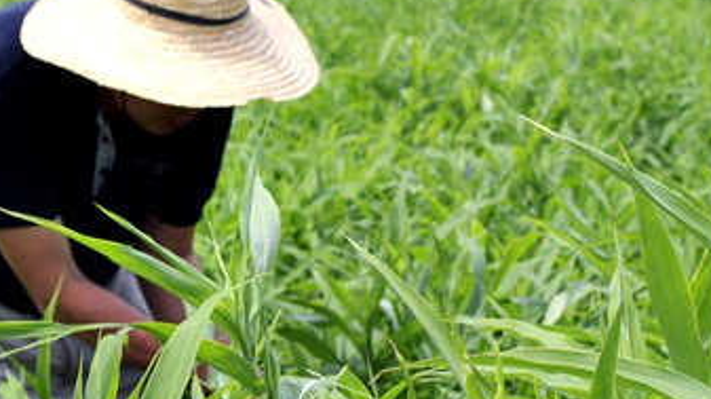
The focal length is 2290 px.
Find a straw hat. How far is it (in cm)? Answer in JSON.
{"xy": [174, 22], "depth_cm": 300.8}
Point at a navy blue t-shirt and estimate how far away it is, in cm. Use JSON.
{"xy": [36, 161], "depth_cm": 315.7}
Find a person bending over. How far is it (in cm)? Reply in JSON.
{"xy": [81, 148], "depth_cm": 322.8}
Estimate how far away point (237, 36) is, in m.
3.049
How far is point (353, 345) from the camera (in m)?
3.341
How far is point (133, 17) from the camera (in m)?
3.008
